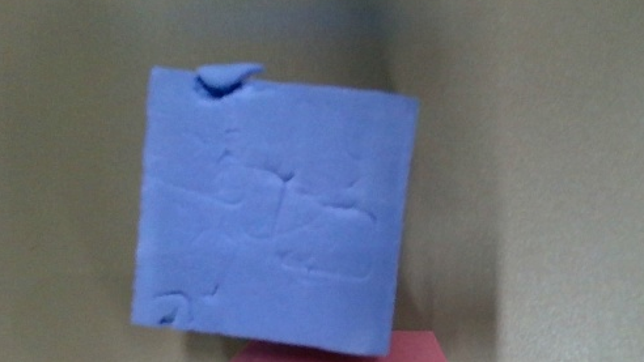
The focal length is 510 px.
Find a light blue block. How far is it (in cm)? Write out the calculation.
Position in the image: (274, 183)
Edge pixels: (142, 190), (402, 221)
Apparent size = √((402 - 142)² + (221 - 190)²) = 262 px
Real size ≈ 6.0 cm
Depth = focal length · real size / apparent size = 510 · 6.0 / 262 = 11.7 cm
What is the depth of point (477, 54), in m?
0.163
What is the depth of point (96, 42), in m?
0.178
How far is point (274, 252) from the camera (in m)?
0.114
